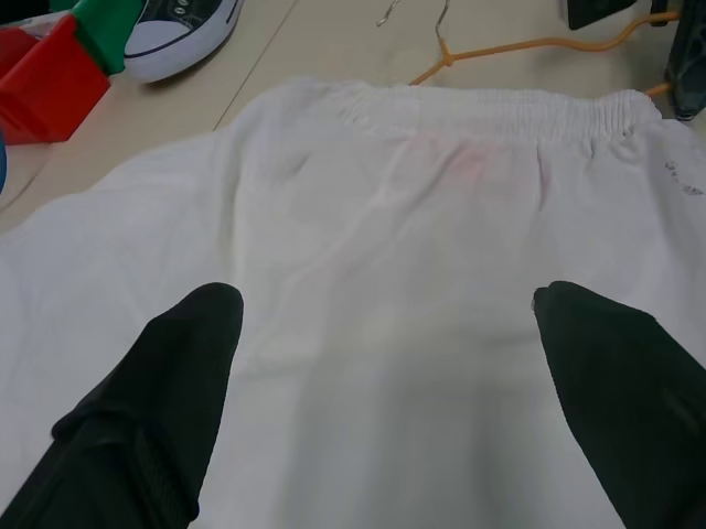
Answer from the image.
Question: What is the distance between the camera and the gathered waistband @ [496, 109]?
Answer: approximately 11.1 in

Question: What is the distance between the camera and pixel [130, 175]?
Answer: approximately 12.9 in

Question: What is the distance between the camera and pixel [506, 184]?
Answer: approximately 9.5 in

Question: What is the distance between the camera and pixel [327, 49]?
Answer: approximately 15.4 in

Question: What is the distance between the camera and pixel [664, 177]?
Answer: approximately 8.6 in

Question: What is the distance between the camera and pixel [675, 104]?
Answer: approximately 9.4 in

